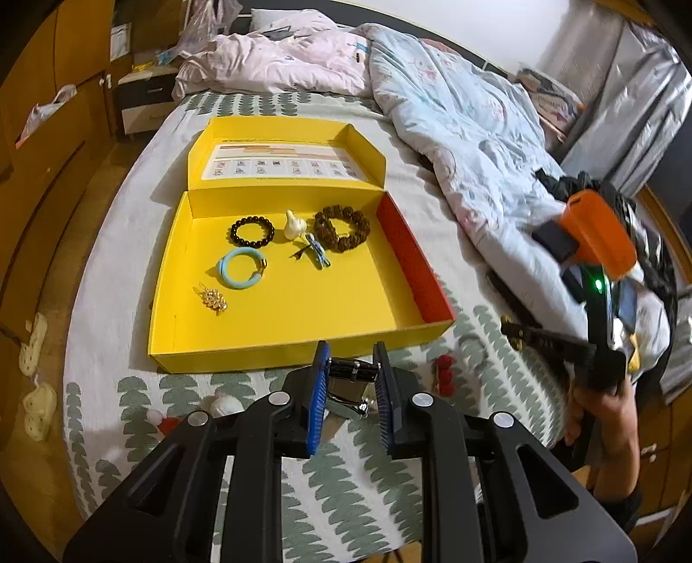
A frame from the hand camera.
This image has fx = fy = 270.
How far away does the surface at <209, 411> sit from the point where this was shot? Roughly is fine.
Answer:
0.23 m
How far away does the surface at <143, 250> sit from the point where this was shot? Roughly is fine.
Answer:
0.30 m
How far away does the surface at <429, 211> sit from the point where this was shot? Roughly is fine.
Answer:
0.52 m
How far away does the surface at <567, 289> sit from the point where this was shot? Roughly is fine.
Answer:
0.37 m
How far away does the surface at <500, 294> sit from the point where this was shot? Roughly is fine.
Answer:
0.46 m
